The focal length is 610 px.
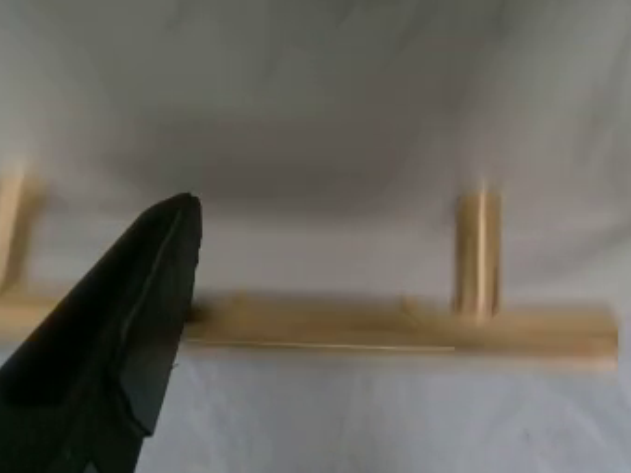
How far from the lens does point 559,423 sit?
1.608 feet

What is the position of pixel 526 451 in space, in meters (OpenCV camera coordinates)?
(0.179, 0.183, 0.494)

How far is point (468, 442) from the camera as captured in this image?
500mm

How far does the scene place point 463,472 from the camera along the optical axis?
499mm

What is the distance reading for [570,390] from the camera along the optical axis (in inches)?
19.20

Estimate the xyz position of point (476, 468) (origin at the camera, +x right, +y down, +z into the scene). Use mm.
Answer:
(136, 197, 498)

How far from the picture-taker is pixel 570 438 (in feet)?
1.606

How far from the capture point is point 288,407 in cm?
52.0

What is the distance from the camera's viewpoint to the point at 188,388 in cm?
53.2

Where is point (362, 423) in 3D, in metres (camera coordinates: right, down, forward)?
(0.041, 0.159, 0.511)

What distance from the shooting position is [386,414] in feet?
1.669

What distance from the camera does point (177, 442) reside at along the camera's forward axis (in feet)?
1.728

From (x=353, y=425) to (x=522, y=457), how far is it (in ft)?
0.480
